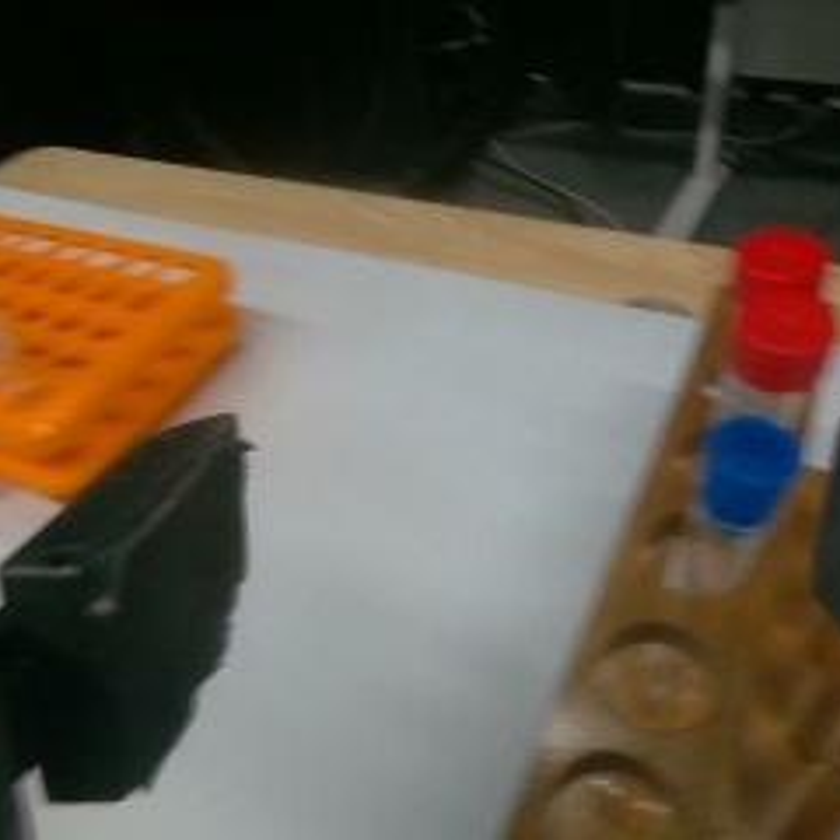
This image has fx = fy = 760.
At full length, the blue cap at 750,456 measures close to 0.8 inches.
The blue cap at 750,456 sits 5.2 inches from the camera.
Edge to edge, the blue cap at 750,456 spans 0.5 inches.
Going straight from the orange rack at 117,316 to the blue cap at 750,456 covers 10.9 inches.
